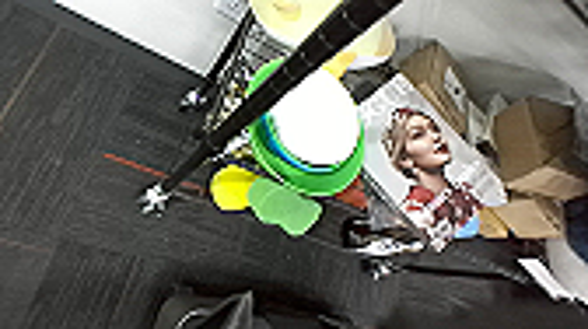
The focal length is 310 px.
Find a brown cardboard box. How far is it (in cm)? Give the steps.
Location: (533, 124)
Edges: (528, 98), (546, 194)
Apparent span = sqrt((546 - 528)^2 + (194 - 98)^2) = 98 px
True span: about 19.1 cm
Depth = focal length * true span / apparent span = 310 * 19.1 / 98 = 60.4 cm
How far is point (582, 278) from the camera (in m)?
0.638
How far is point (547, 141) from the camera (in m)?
0.584
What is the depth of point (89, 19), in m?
0.884
